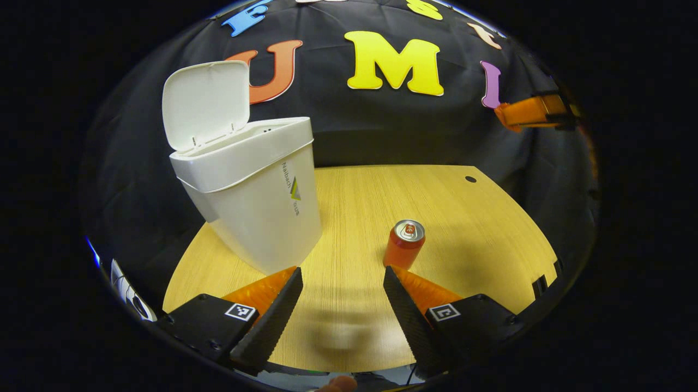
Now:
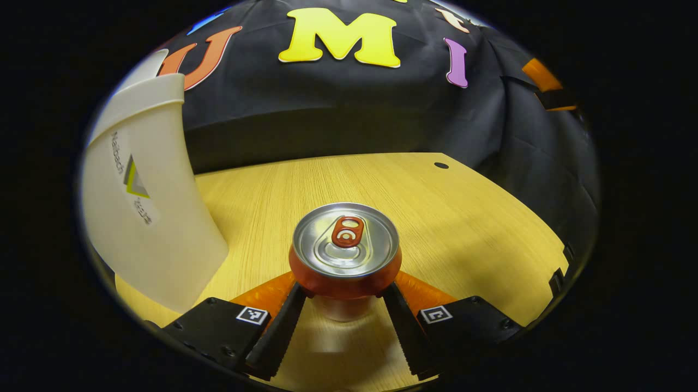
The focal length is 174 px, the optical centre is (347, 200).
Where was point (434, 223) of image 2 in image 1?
[454, 224]
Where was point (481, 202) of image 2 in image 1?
[494, 212]
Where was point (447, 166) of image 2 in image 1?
[475, 180]
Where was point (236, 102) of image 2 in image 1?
[314, 118]
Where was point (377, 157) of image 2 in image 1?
[421, 167]
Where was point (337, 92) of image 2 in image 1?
[395, 117]
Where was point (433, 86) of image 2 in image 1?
[470, 109]
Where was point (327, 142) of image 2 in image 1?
[384, 154]
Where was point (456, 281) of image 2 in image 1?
[460, 261]
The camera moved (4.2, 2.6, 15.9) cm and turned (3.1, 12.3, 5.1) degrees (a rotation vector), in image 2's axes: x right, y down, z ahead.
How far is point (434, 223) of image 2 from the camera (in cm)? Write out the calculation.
Match in image 1: (454, 224)
Lens distortion: too large to triangulate
Depth by eye ≈ 27.4 cm
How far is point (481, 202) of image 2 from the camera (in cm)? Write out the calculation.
Match in image 1: (494, 212)
Lens distortion: too large to triangulate
Depth by eye ≈ 33.1 cm
